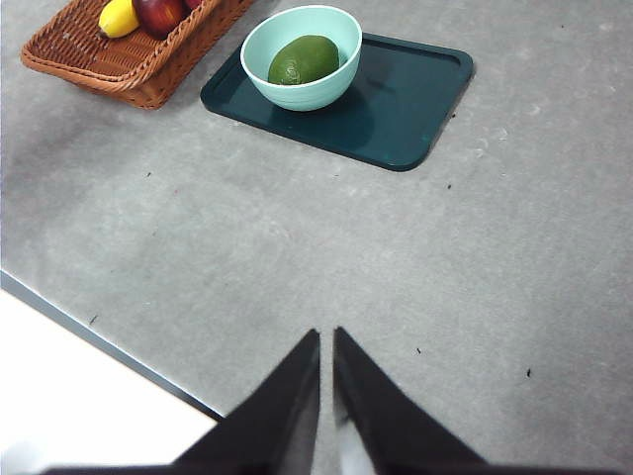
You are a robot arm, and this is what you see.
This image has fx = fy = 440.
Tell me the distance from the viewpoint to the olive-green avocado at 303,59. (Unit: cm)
43.2 centimeters
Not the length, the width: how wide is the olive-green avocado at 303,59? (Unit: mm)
64 millimeters
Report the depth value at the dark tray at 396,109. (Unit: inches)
17.7 inches
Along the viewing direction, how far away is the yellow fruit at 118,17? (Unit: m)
0.550 meters
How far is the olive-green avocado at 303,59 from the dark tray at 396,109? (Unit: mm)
104 millimeters
